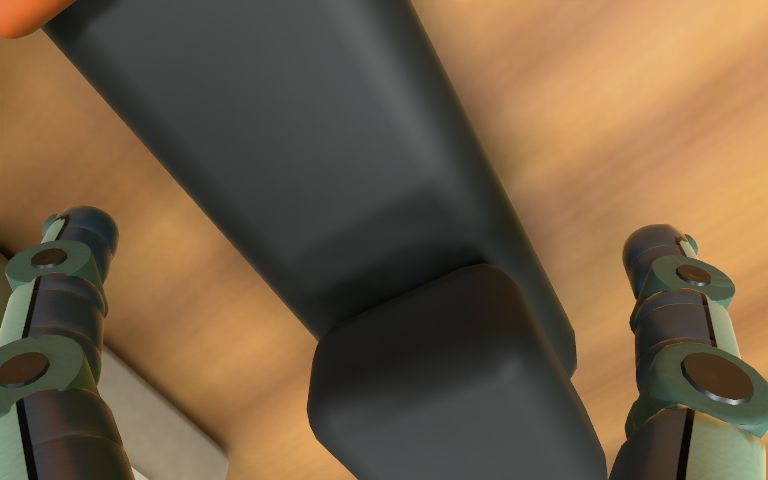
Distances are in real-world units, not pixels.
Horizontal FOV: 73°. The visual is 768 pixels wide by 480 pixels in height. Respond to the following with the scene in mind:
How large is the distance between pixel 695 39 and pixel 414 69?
0.067 metres

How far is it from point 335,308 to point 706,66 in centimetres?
9.6

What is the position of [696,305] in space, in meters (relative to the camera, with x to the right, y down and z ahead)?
(0.042, 0.009, 0.071)

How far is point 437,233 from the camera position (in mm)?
100

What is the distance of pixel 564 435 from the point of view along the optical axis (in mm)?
91

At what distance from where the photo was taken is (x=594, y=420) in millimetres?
178

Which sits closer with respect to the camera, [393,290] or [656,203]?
[393,290]

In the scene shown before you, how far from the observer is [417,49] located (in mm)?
86

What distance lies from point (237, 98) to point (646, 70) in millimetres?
87

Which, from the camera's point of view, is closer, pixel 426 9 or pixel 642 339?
pixel 642 339

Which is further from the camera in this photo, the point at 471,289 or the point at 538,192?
the point at 538,192

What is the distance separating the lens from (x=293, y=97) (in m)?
0.085

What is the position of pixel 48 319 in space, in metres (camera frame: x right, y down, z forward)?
(-0.040, 0.010, 0.063)

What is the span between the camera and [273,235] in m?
0.099

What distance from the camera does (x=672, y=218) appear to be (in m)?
0.135

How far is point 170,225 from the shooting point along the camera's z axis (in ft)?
0.433

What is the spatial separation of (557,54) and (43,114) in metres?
0.113

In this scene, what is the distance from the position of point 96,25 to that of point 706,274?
3.87 inches

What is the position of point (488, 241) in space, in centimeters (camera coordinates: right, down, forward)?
(2.1, 0.0, 10.3)

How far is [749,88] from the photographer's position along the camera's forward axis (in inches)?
4.58

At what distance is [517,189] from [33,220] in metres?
0.121

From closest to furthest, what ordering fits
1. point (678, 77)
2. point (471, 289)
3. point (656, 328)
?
point (656, 328), point (471, 289), point (678, 77)

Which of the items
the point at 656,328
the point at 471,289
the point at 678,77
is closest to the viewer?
the point at 656,328
